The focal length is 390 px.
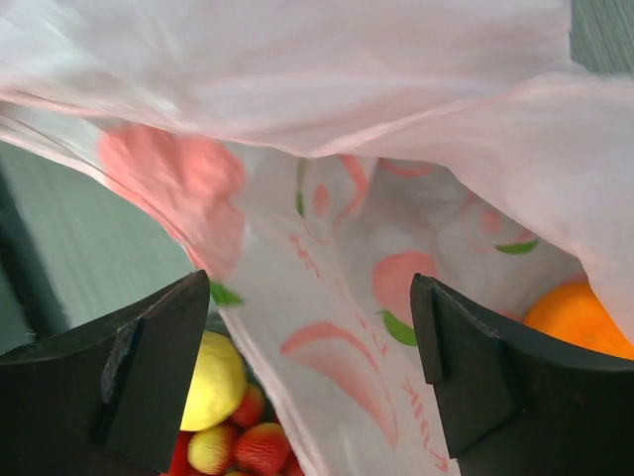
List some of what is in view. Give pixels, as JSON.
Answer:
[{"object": "film", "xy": [337, 297]}, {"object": "orange fruit", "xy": [580, 319]}]

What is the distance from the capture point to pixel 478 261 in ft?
1.081

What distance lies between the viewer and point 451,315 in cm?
11.3

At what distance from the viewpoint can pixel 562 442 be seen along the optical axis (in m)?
0.064

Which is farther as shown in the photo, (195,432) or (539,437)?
(195,432)

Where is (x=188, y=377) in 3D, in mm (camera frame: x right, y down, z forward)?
(-42, 45, 125)

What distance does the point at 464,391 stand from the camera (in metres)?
0.103

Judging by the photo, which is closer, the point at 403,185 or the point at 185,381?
the point at 185,381

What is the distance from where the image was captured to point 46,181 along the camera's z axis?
1.175 feet

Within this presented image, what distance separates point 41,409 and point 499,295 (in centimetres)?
33.6

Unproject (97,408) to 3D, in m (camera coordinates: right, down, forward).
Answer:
(-0.044, 0.034, 0.076)

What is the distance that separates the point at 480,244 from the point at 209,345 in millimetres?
237

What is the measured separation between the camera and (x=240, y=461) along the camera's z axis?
0.950 ft

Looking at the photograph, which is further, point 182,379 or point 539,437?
point 182,379

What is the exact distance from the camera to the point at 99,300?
36.4 cm

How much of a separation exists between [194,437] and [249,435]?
41 mm

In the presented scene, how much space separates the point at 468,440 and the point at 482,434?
0.035ft

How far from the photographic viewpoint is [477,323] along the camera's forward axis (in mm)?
95
